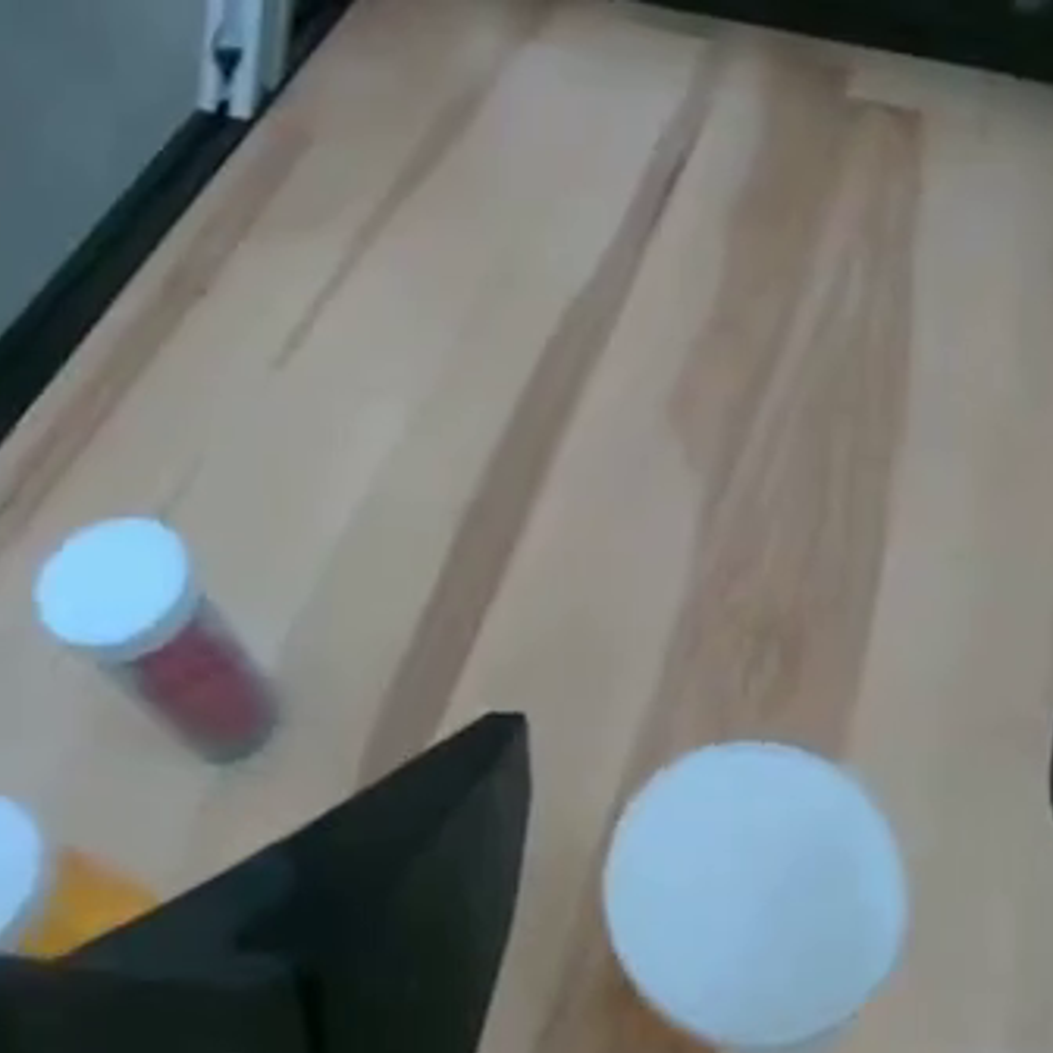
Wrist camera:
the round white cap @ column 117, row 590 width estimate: 2.6 centimeters
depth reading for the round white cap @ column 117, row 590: 17.7 centimeters
